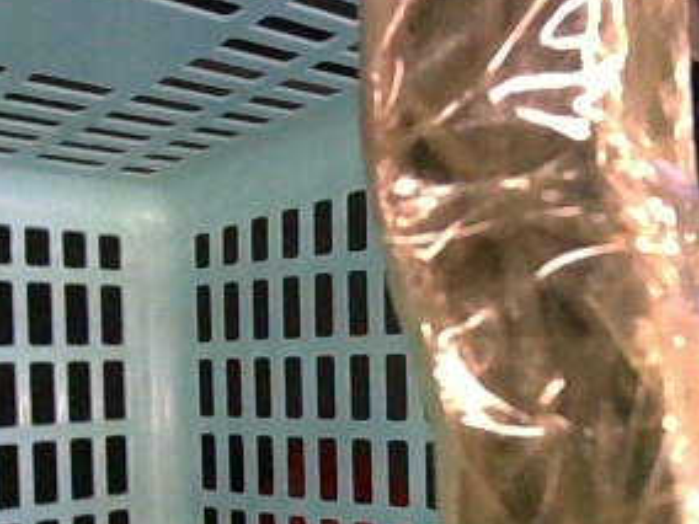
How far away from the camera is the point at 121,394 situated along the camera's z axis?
351 millimetres

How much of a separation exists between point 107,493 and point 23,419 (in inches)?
1.54

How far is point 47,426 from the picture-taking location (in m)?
0.33

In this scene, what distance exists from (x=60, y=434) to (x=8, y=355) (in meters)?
0.03

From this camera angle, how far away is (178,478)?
1.161ft

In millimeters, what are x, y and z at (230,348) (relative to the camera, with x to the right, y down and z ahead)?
(-40, 30, 337)

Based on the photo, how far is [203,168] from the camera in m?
0.34

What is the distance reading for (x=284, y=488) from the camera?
31.4 centimetres

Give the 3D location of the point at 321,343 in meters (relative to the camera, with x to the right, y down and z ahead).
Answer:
(-0.008, 0.025, 0.301)

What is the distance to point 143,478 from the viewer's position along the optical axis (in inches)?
13.83

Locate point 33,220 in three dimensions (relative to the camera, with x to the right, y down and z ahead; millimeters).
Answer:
(-105, -13, 343)

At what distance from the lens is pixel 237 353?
1.095 ft

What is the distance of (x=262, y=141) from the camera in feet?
1.03

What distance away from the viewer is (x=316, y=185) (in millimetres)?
303
